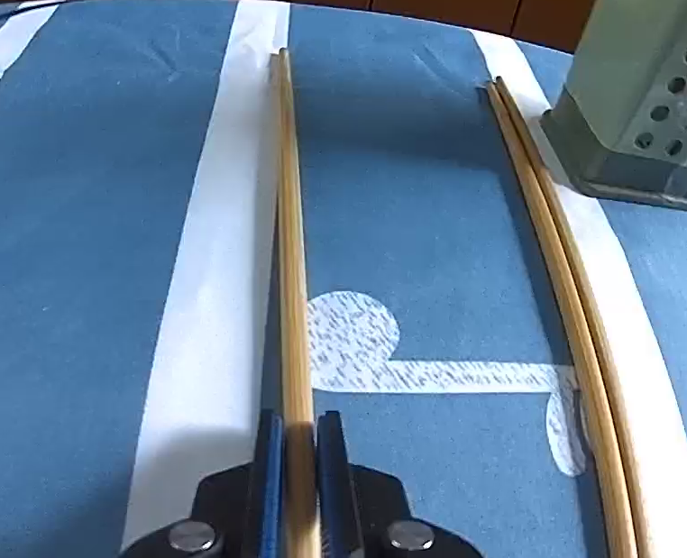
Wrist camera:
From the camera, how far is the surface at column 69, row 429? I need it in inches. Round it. Approx. 5 inches.
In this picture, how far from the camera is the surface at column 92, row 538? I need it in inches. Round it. Approx. 4 inches.
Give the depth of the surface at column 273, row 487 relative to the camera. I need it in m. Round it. Approx. 0.09 metres.
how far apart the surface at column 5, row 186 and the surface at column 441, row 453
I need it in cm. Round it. Approx. 17 centimetres.
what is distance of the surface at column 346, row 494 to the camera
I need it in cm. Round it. Approx. 9 centimetres.
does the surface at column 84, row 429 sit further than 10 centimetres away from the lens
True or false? True.
